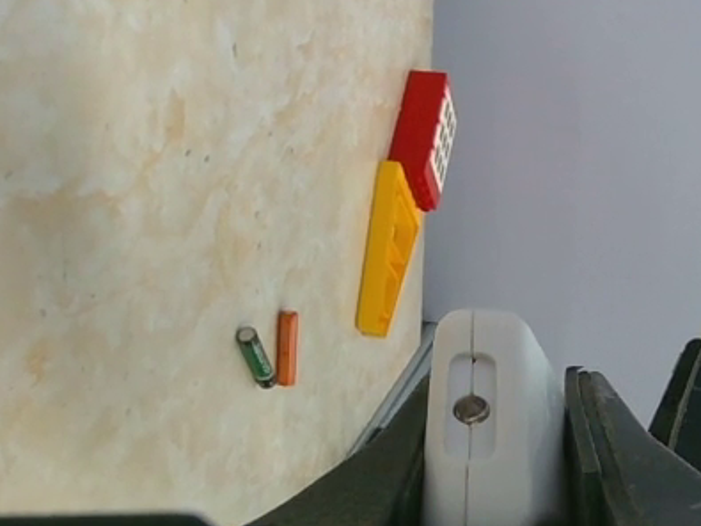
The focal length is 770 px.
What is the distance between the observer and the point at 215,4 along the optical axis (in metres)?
0.356

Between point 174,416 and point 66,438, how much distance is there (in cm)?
7.0

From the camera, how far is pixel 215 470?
401 millimetres

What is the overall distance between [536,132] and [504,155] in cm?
4.0

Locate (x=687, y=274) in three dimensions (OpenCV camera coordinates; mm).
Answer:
(346, 11, 740)

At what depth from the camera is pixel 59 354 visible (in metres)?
0.286

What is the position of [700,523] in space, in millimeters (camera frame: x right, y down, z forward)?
(37, 28, 76)

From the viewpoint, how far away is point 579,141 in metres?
0.741

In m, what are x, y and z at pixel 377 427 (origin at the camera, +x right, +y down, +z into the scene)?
(0.025, 0.143, 0.676)

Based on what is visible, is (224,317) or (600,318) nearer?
(224,317)

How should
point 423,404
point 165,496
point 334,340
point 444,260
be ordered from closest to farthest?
point 423,404, point 165,496, point 334,340, point 444,260

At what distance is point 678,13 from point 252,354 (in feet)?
1.709

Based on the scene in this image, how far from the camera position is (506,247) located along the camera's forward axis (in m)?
0.800

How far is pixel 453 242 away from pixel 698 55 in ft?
1.017

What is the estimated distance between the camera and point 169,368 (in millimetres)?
351

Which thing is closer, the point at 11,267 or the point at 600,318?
the point at 11,267

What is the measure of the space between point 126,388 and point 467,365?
0.237m

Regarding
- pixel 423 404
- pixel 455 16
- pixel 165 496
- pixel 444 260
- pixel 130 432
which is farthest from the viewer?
pixel 444 260

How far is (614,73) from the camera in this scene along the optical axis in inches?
27.99

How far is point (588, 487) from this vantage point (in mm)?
95

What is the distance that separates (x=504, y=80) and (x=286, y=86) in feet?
1.241

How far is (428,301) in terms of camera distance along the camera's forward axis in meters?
0.850

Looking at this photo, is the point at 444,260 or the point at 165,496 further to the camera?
the point at 444,260
